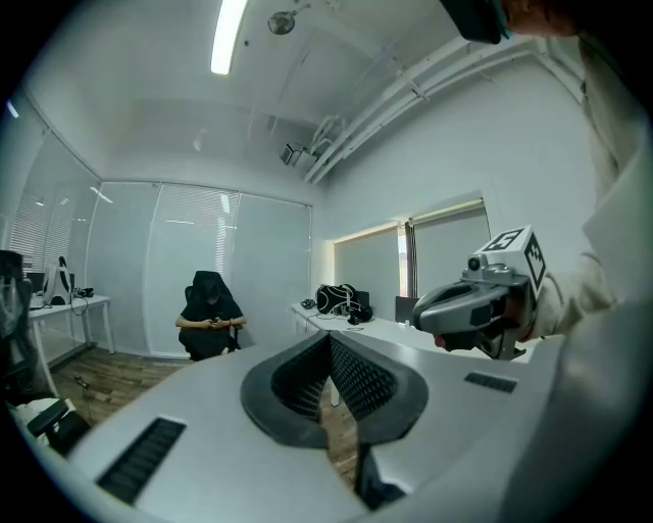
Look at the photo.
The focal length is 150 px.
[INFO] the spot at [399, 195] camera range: 1.40 meters
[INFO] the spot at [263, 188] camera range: 2.17 meters
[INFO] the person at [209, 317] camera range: 1.28 meters
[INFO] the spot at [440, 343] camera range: 0.15 meters
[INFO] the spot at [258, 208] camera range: 2.12 meters
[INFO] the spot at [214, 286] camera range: 1.32 meters
